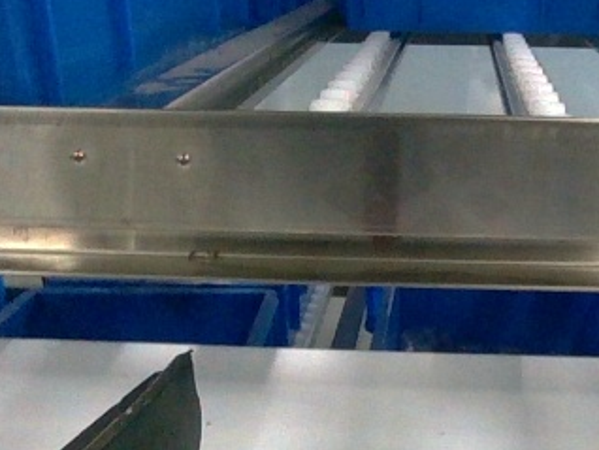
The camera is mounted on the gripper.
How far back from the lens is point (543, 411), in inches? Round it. 17 in, roughly.
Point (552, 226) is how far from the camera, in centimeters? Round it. 38 cm, roughly.
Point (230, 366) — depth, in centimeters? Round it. About 50 cm from the camera.
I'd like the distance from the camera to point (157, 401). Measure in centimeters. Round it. That's 9 cm.
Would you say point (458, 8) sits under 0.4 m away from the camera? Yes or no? No.
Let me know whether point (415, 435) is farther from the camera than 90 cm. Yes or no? No.
